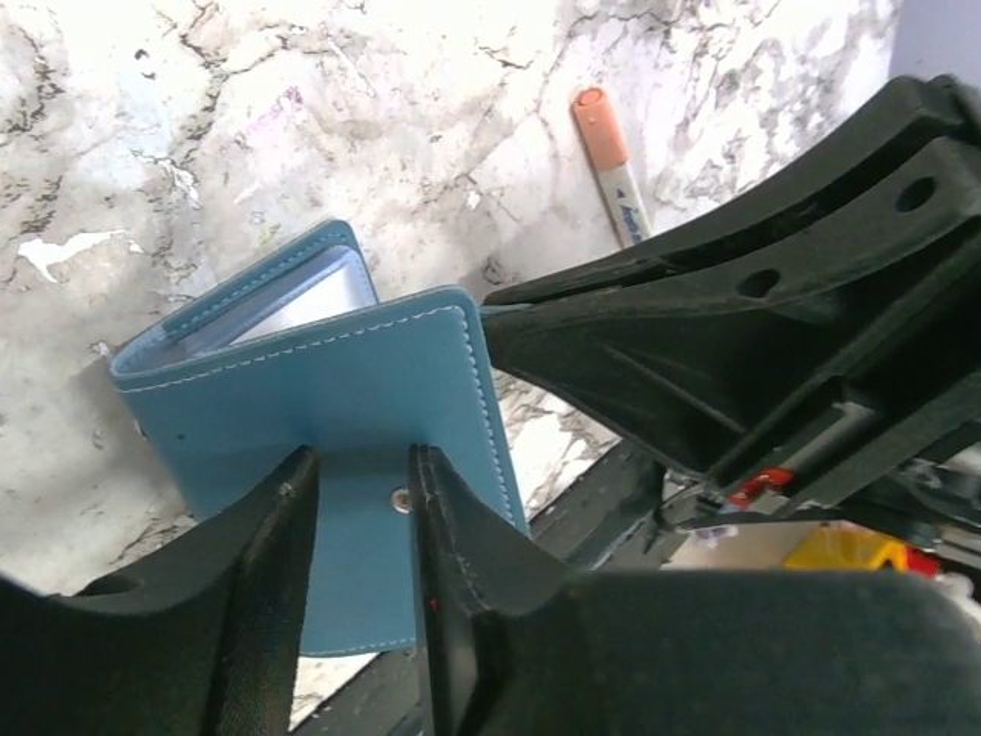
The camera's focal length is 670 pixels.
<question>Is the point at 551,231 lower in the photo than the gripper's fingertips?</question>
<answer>no</answer>
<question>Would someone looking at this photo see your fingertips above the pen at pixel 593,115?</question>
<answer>no</answer>
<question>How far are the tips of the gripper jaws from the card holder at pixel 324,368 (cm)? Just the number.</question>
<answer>2.5</answer>
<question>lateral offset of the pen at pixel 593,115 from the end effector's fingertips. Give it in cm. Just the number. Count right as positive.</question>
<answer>8.1</answer>
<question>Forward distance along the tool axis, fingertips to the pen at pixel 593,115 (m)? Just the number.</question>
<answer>0.146</answer>
